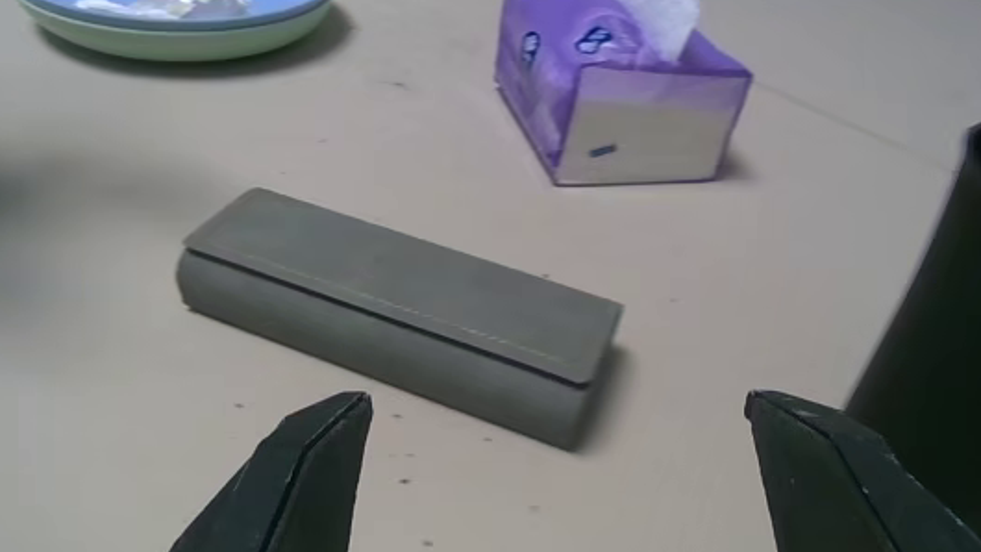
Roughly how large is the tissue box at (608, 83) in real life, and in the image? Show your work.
True size: about 13.9 cm
Endpoints: (498, 83), (750, 83)
Size in pixels = 750 - 498 = 252 px
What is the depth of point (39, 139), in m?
0.339
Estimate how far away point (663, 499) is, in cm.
23.0
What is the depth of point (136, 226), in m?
0.300
